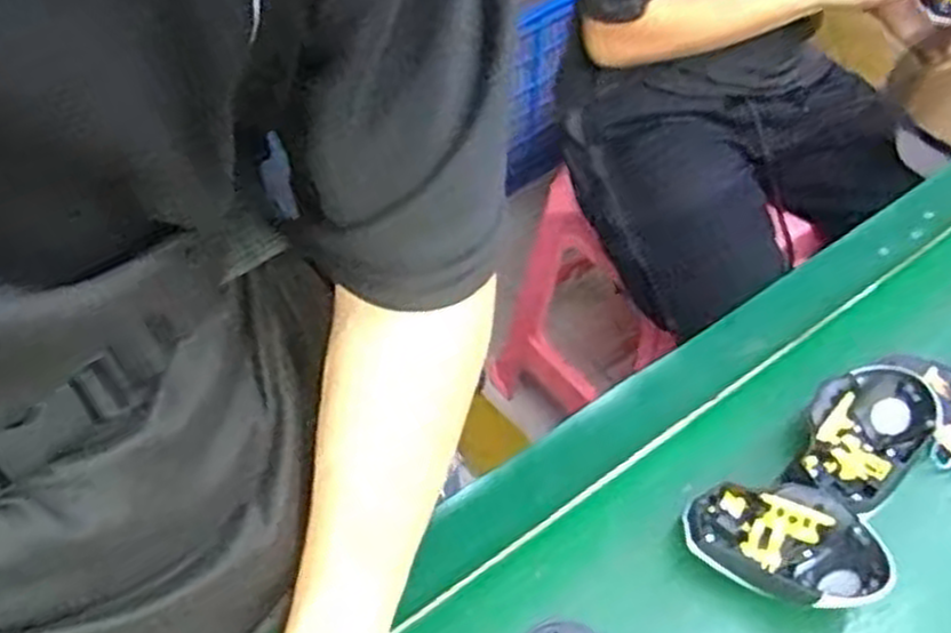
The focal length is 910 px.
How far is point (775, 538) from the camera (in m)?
0.551
